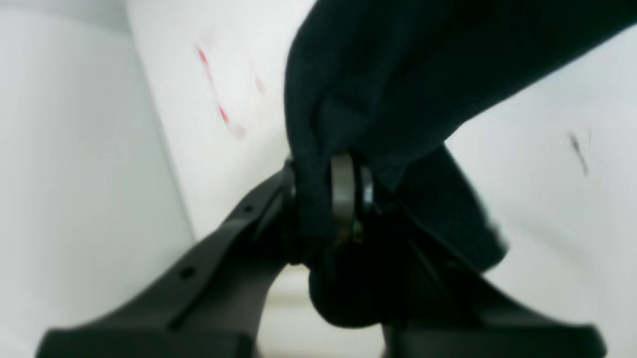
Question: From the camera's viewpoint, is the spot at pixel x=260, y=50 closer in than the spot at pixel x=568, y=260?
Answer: no

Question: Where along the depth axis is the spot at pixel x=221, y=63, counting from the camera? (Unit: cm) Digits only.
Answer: 37.6

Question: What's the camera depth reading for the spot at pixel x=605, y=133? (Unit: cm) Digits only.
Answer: 17.2

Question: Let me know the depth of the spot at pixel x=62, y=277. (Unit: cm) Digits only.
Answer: 36.0

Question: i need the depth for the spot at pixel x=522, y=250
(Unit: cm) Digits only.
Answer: 20.3

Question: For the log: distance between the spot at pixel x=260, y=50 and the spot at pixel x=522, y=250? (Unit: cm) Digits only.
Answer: 34.0

